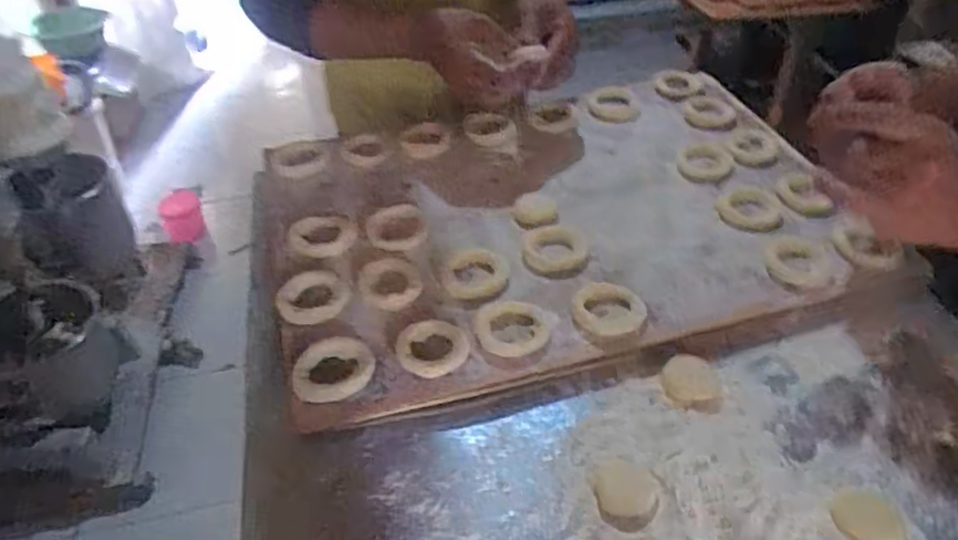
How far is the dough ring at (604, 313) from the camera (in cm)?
60.9
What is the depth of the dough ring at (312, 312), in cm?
62.7
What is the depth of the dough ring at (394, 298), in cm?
63.5
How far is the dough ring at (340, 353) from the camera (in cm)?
56.7
